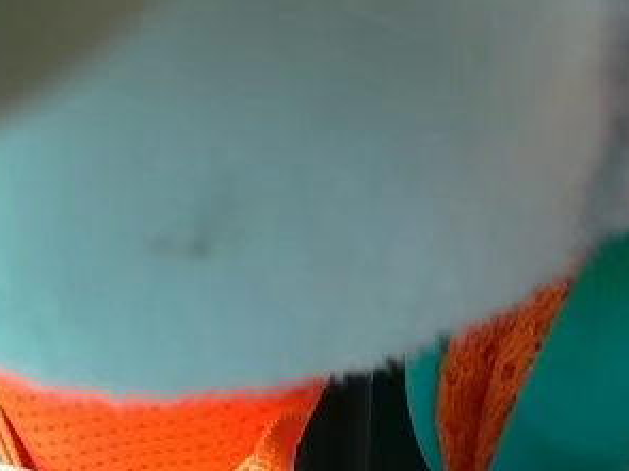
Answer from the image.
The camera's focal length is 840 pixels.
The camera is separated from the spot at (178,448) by 133 millimetres.
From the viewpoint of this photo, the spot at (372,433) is 90 millimetres away.
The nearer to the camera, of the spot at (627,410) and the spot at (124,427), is the spot at (627,410).
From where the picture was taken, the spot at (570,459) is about 74 millimetres away.
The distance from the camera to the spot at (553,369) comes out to 71 millimetres.
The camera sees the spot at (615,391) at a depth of 70 millimetres.
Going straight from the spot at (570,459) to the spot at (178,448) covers 75 millimetres.
